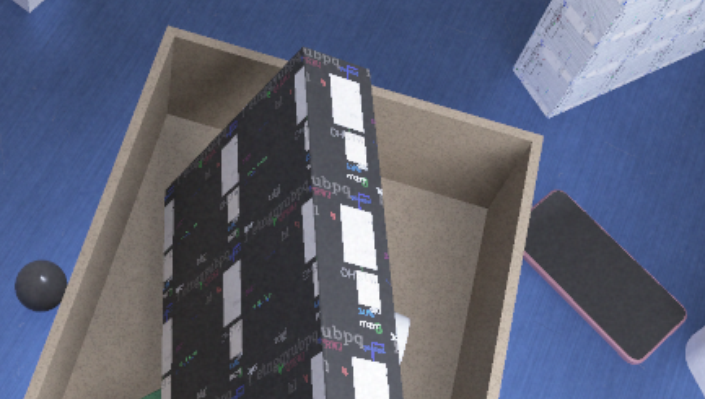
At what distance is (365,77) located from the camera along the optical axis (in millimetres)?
781

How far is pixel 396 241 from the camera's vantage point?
0.96m

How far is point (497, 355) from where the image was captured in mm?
801

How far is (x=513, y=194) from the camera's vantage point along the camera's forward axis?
89.7 cm

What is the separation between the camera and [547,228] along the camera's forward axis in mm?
985

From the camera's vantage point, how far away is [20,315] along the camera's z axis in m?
0.87

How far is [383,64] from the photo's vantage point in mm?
1039

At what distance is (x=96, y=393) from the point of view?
2.800 feet
